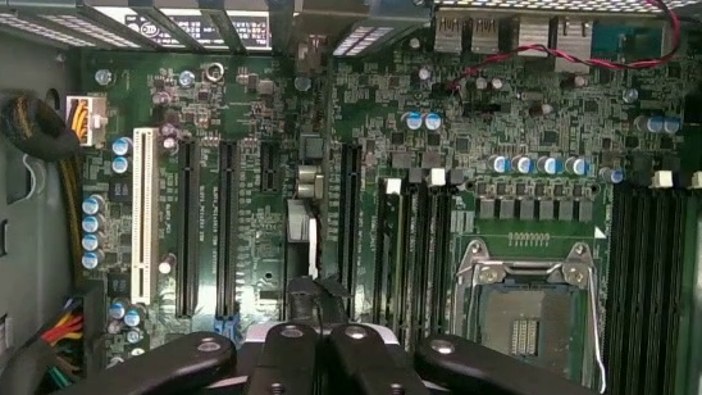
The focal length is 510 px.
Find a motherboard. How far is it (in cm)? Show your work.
Location: (452, 196)
Endpoints: (85, 175), (685, 231)
Size in pixels = √((685 - 85)² + (231 - 175)²) = 603 px
Actual size ≈ 31.2 cm
Depth = focal length × actual size / size in pixels = 510 × 31.2 / 603 = 26.4 cm
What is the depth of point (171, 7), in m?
0.15
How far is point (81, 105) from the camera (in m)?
0.23
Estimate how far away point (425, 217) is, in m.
0.26
